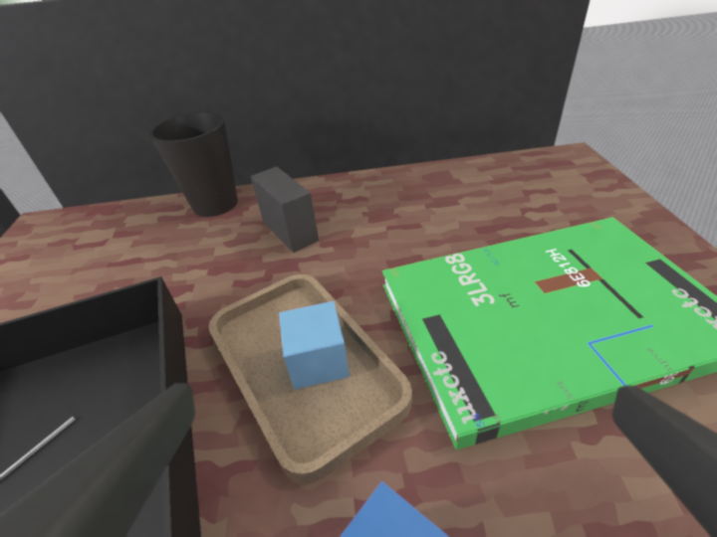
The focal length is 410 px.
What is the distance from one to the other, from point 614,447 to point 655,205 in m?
0.28

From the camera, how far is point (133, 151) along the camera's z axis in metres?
0.55

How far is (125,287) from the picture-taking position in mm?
313

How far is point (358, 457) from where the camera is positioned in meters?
0.25

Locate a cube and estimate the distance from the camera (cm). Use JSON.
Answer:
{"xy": [313, 345], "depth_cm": 26.1}

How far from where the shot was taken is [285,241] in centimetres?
40.4

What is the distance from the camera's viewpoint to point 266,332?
1.060ft

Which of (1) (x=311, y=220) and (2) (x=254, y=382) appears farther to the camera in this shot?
(1) (x=311, y=220)

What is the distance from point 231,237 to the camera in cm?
42.8

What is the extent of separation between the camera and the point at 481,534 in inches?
8.40

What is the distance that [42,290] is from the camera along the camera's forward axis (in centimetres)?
38.7

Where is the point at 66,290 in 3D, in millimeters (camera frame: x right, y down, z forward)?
(-272, 21, 385)

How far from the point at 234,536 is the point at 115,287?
0.26 m

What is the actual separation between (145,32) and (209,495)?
482 mm

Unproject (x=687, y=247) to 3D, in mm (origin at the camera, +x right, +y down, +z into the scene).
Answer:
(289, -19, 363)

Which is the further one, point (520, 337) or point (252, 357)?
point (252, 357)

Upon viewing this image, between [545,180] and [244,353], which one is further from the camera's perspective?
[545,180]

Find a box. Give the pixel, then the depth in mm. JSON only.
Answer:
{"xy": [286, 208], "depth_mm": 368}

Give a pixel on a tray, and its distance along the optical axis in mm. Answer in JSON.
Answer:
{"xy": [315, 412], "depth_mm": 269}

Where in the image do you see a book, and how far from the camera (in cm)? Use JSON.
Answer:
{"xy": [550, 327], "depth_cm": 28.7}

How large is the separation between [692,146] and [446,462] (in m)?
2.79
